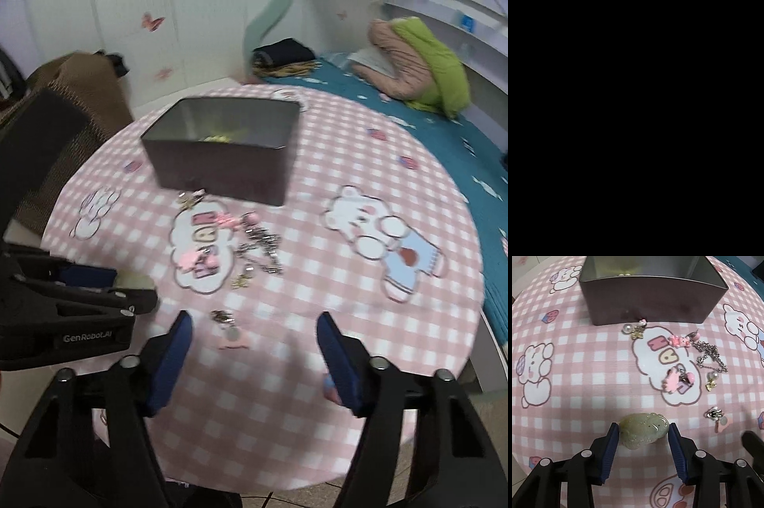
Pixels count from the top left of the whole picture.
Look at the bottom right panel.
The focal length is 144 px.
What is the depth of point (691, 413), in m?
0.14
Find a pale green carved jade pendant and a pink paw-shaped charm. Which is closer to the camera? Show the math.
Pale green carved jade pendant: at (643, 432), depth ≈ 11.1 cm
Pink paw-shaped charm: at (672, 380), depth ≈ 13.9 cm
Depths: 11.1 < 13.9
Answer: pale green carved jade pendant
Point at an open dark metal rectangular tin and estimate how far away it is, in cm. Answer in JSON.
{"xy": [650, 298], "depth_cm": 11.5}
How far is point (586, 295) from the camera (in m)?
0.10
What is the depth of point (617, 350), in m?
0.14
